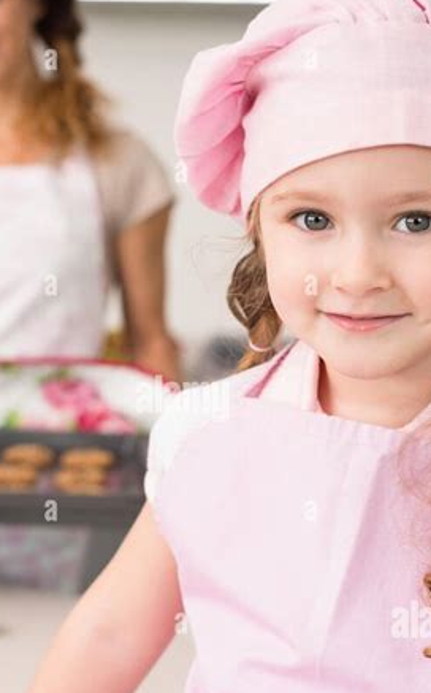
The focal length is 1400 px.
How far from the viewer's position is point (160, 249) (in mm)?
1791

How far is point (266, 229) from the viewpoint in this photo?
2.34 feet

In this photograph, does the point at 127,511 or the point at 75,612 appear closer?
the point at 75,612

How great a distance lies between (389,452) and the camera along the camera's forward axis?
720 mm

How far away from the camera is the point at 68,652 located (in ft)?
2.69

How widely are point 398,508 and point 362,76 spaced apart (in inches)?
8.5

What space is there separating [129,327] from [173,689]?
0.72 metres

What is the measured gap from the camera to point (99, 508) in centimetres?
129

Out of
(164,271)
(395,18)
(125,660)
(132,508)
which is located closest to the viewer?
(395,18)

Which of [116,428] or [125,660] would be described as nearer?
[125,660]

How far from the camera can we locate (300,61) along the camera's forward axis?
706 mm

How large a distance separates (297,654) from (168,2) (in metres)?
1.95

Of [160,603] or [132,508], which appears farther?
[132,508]

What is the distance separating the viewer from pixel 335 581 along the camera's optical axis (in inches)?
27.8

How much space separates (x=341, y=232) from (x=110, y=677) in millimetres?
316

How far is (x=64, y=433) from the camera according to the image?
1.45m

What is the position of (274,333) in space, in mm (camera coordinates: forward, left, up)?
(838, -36, 7)

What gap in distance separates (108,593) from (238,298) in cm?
19

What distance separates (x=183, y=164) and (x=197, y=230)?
6.39ft

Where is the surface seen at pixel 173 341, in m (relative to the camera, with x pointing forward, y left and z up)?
(1.87, 0.06, 0.01)

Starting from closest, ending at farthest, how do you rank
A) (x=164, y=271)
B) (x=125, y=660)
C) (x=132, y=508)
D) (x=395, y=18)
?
(x=395, y=18)
(x=125, y=660)
(x=132, y=508)
(x=164, y=271)

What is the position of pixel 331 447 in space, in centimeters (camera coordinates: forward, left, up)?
(73, -6, -5)

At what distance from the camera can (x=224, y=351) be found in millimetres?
2522
